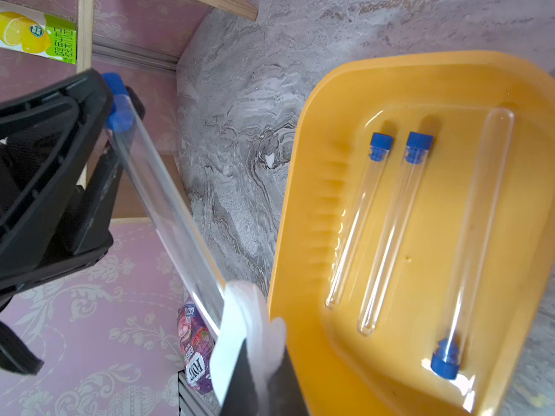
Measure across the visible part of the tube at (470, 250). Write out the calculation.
True size ≈ 16.1 cm
Edge pixels: (443, 378), (502, 108)
Apparent size = √((502 − 443)² + (378 − 108)²) = 276 px
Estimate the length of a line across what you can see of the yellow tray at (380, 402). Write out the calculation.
True size ≈ 16.8 cm
Edge pixels: (281, 227), (549, 274)
Apparent size = √((549 − 281)² + (274 − 227)²) = 272 px
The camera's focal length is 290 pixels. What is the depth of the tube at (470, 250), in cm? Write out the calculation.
Depth = focal length × true size / apparent size = 290 × 16.1 / 276 = 16.9 cm
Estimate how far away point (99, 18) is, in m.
0.617
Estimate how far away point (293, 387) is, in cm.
7.2
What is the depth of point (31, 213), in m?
0.109
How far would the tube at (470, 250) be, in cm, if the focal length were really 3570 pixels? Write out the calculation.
Depth = focal length × true size / apparent size = 3570 × 16.1 / 276 = 208.3 cm
